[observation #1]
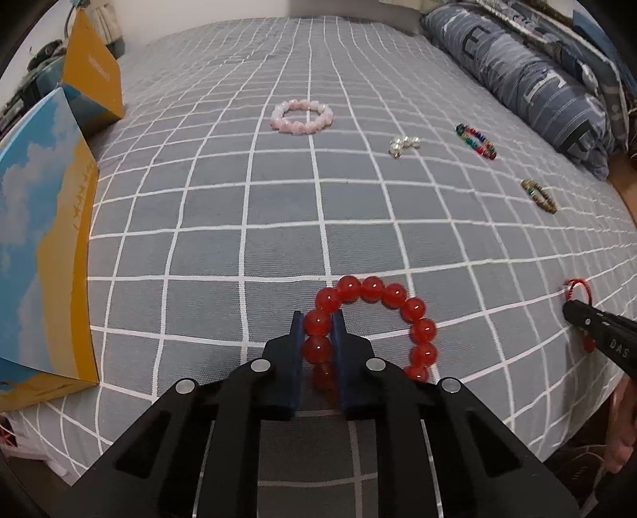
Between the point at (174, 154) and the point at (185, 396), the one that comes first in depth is the point at (185, 396).
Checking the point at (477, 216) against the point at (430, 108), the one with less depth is the point at (477, 216).
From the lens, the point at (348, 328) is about 0.124m away.
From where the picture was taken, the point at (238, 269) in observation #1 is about 0.136m away.
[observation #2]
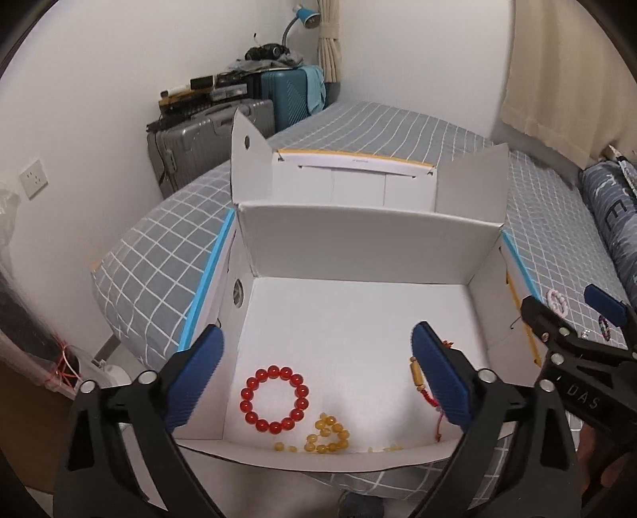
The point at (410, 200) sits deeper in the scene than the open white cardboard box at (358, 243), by 0.182m.
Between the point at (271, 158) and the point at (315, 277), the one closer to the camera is the point at (315, 277).
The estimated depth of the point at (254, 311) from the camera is 0.302m.
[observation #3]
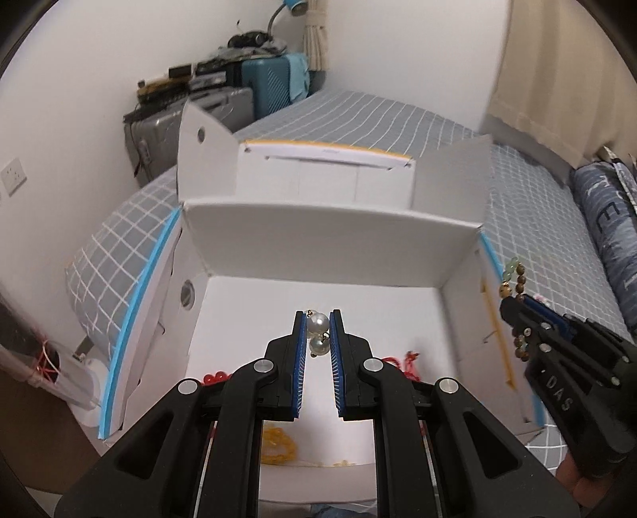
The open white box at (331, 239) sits 0.258m from the camera.
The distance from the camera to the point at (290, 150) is 0.422m.
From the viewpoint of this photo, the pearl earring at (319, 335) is 0.113m away.
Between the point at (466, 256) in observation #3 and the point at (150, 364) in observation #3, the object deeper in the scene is the point at (466, 256) in observation #3.
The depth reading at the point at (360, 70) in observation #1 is 0.377m.
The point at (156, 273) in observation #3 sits 0.178m from the camera.
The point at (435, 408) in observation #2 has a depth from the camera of 0.217m.
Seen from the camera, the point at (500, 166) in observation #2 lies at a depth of 0.253m.
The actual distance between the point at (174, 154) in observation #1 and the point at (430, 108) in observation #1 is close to 0.344m.
